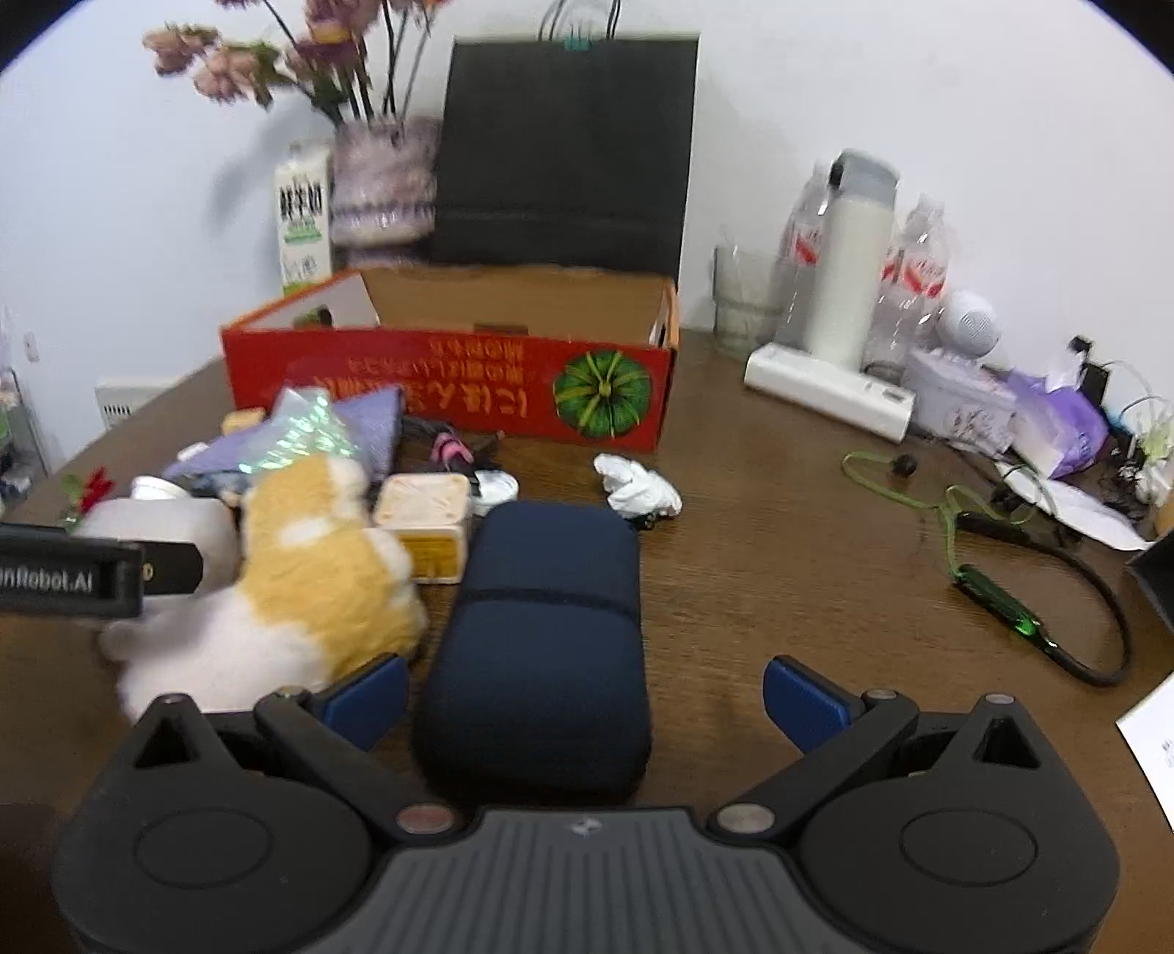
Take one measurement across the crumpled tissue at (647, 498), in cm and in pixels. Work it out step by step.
Actual size ~ 4.7 cm
Endpoints: (596, 472), (678, 514)
Apparent size = sqrt((678 - 596)**2 + (514 - 472)**2) = 92 px
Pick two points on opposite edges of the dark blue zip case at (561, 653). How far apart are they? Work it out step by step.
Actual size ~ 7.0 cm
Endpoints: (434, 653), (644, 653)
Apparent size = 644 - 434 = 210 px
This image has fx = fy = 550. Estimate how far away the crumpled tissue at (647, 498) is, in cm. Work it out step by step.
Depth = focal length * actual size / apparent size = 550 * 4.7 / 92 = 28.1 cm
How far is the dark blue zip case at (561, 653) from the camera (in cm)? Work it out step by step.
Depth = focal length * actual size / apparent size = 550 * 7.0 / 210 = 18.3 cm
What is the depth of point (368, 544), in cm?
16.3
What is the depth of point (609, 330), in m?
0.52
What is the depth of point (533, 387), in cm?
32.4
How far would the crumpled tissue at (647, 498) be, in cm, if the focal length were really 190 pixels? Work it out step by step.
Depth = focal length * actual size / apparent size = 190 * 4.7 / 92 = 9.7 cm
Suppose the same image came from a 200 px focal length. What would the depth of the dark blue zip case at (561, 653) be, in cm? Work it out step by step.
Depth = focal length * actual size / apparent size = 200 * 7.0 / 210 = 6.7 cm
